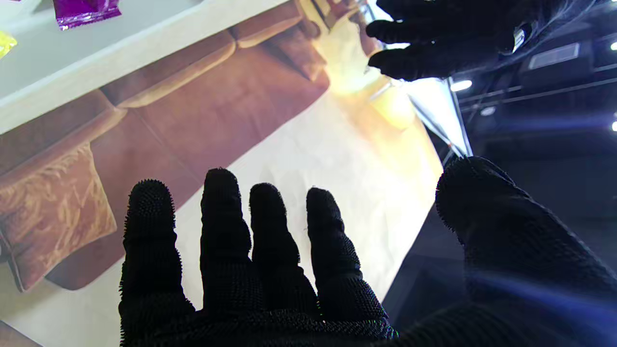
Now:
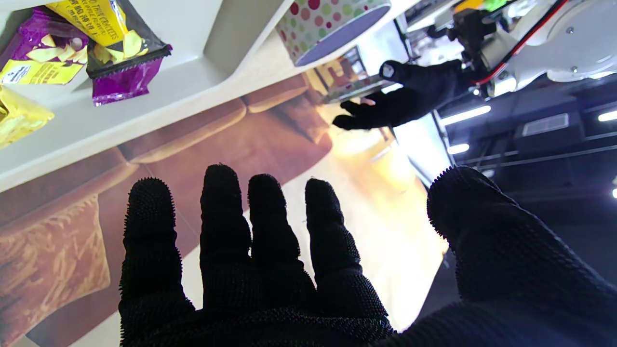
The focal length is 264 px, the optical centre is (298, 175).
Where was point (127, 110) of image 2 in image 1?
[100, 35]
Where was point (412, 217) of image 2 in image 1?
[412, 157]
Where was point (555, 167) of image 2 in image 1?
[557, 102]
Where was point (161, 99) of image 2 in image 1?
[136, 21]
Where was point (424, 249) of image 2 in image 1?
[420, 190]
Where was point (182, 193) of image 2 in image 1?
[176, 137]
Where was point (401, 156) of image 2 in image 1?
[402, 94]
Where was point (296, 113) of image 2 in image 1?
[290, 48]
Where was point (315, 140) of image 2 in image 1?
[311, 77]
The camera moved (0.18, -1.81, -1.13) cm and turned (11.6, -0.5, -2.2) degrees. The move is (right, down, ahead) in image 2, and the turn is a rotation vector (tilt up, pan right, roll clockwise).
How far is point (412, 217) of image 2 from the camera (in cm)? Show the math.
Match in image 1: (412, 157)
Lens distortion: small
With the camera's turn undone = (412, 157) rotated by (-11.6, 0.5, 2.2) degrees = (415, 215)
Shift in x = 415 − 412 = 3 px, too small to triangulate
Depth ≈ 126.5 cm
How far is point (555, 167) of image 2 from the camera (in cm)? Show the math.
Match in image 1: (557, 102)
Lens distortion: small
With the camera's turn undone = (557, 102) rotated by (-11.6, 0.5, 2.2) degrees = (555, 166)
Shift in y = 166 − 167 = -1 px, too small to triangulate
Depth ≈ 272.4 cm
